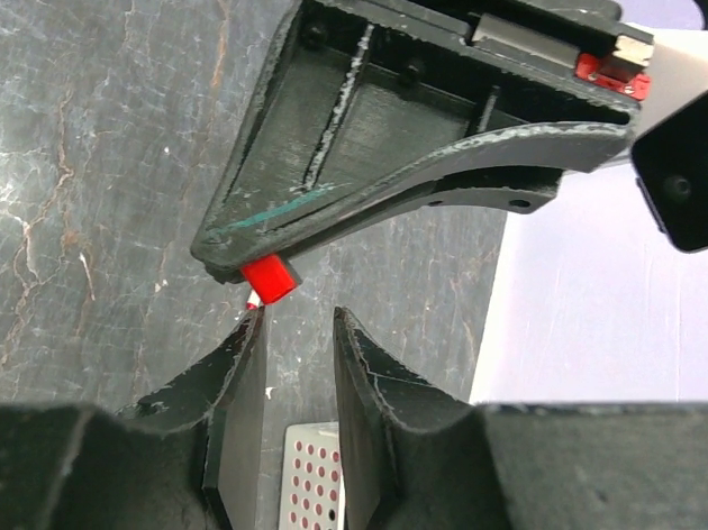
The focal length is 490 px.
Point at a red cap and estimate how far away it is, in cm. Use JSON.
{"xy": [270, 276], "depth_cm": 14.3}
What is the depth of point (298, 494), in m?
0.419
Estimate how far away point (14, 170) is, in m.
0.312
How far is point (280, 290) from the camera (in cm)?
14.4
